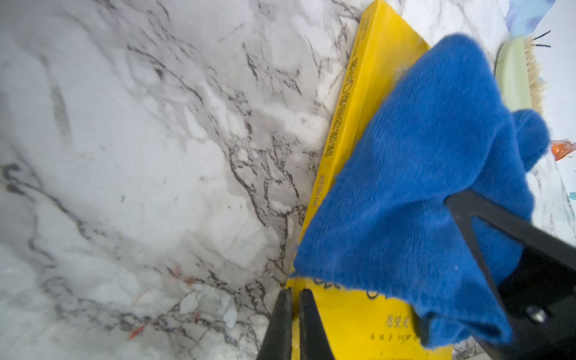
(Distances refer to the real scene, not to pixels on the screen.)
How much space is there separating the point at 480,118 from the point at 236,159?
120 millimetres

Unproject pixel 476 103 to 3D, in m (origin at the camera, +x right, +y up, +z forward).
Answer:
(0.091, 0.036, 0.099)

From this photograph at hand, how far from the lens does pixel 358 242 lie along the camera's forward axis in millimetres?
90

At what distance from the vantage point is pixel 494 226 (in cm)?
10.5

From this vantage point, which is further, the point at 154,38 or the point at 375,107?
the point at 375,107

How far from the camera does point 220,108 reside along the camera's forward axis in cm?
9.2

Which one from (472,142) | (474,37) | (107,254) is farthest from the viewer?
(474,37)

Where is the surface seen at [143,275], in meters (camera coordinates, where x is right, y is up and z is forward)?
(-0.057, -0.034, 0.079)

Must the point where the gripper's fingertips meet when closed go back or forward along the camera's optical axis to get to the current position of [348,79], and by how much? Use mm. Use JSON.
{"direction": "forward", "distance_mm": 21}

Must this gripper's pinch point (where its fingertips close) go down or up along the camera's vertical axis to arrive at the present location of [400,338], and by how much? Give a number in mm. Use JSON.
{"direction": "down", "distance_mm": 35}

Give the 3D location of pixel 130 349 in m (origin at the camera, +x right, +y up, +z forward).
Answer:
(-0.061, -0.060, 0.077)

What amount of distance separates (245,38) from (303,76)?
34mm

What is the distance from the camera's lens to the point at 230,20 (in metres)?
0.09

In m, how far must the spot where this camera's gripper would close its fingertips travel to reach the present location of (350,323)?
0.03

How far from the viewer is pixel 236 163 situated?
0.312 feet

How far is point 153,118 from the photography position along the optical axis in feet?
0.26

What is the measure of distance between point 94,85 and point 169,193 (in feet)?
0.14

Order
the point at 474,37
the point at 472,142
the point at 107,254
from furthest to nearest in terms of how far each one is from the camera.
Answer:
the point at 474,37
the point at 472,142
the point at 107,254

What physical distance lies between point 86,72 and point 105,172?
3.3 cm

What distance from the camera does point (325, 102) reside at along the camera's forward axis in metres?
0.12

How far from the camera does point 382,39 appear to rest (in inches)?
4.39

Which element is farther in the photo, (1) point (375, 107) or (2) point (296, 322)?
(1) point (375, 107)

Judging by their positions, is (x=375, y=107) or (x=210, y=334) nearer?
(x=210, y=334)

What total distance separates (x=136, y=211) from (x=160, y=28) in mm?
69

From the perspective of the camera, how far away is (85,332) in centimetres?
7.1

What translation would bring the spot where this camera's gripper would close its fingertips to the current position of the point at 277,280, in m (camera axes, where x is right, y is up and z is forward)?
(-0.007, 0.003, 0.008)
